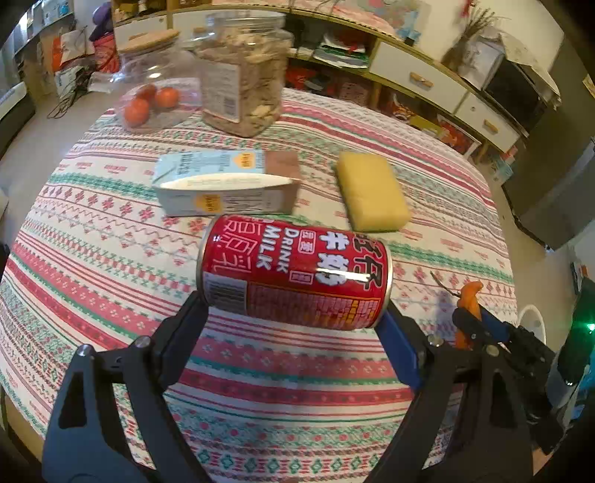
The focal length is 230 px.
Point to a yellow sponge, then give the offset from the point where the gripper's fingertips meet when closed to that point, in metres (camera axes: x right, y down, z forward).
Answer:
(370, 191), offset (0.080, -0.075, 0.077)

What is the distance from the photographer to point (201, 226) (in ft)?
0.63

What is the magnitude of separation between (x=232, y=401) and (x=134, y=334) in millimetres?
91

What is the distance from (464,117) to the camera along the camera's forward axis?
762mm

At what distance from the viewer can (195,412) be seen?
118 mm

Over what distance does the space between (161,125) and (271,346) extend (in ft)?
0.96

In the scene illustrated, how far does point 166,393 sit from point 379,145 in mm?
374

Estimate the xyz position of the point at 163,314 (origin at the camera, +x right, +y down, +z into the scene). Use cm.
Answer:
(-9.6, 6.2, 15.0)

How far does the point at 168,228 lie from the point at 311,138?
0.644 ft

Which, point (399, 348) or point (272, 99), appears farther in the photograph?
point (272, 99)

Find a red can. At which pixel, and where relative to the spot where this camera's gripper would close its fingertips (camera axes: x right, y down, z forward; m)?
[294, 277], offset (0.003, -0.018, -0.044)

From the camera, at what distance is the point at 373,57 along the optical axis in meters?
0.68

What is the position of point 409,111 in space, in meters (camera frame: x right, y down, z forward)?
(0.541, -0.542, 0.807)

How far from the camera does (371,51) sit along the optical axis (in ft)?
2.19

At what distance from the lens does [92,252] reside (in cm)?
15.8

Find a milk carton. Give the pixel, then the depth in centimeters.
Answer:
[223, 186], 15.9 centimeters

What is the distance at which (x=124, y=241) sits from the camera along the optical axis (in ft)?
0.56

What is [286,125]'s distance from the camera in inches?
10.76

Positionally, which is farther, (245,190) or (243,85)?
(243,85)
